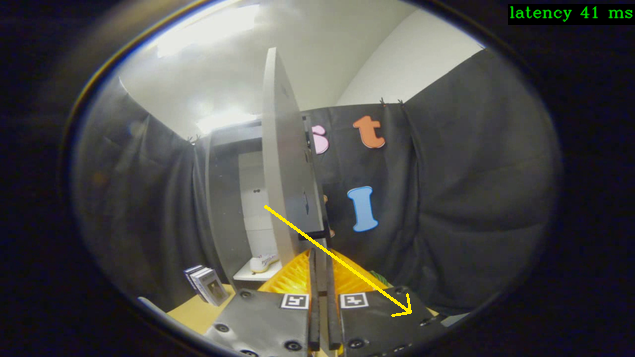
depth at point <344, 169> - 103.1 centimetres
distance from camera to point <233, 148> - 59.2 centimetres
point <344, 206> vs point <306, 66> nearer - point <344, 206>
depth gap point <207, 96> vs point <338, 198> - 55.4 centimetres
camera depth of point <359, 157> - 103.3 centimetres
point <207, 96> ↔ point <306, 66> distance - 150.5 centimetres
